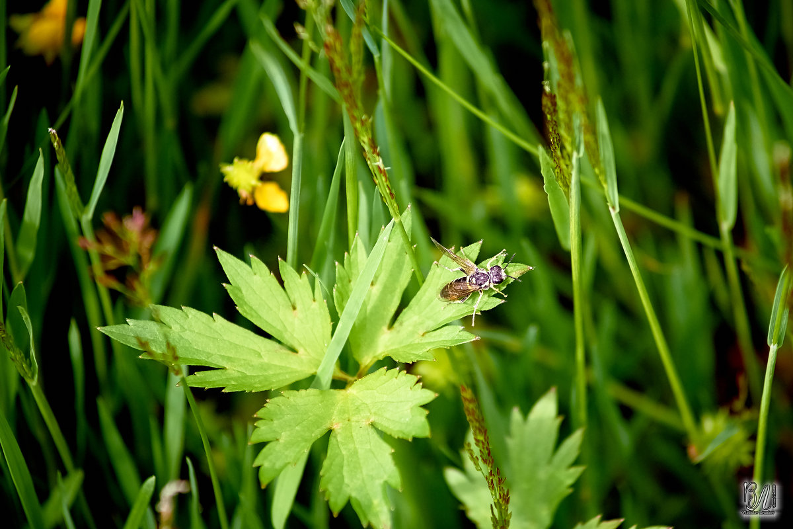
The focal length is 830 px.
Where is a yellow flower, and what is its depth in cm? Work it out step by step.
Position in the image: (254, 170)
Edges: (259, 207), (262, 134)
Span in pixels = √((262 - 259)² + (207 - 134)²) = 73 px
Physical span ≈ 1.6 cm
Distance from the camera = focal length · physical span / span in pixels = 830 · 1.6 / 73 = 18.2 cm
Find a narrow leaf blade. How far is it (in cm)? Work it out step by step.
Position in the image: (31, 219)
Edges: (21, 279), (40, 149)
Span in pixels = √((40 - 21)² + (279 - 149)²) = 131 px
Physical span ≈ 2.7 cm
Distance from the camera = focal length · physical span / span in pixels = 830 · 2.7 / 131 = 17.1 cm
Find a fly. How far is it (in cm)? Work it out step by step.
Position in the image: (472, 278)
Edges: (441, 289), (519, 279)
Span in pixels = √((519 - 441)² + (289 - 279)²) = 79 px
Physical span ≈ 1.4 cm
Distance from the camera = focal length · physical span / span in pixels = 830 · 1.4 / 79 = 14.7 cm
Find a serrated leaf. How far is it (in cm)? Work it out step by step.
Position in the image: (215, 350)
Edges: (102, 327), (312, 373)
Span in pixels = √((312 - 102)² + (373 - 327)²) = 215 px
Physical span ≈ 3.8 cm
Distance from the camera = focal length · physical span / span in pixels = 830 · 3.8 / 215 = 14.7 cm
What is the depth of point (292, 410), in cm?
14.4
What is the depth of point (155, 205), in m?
0.212
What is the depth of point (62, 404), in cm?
19.6
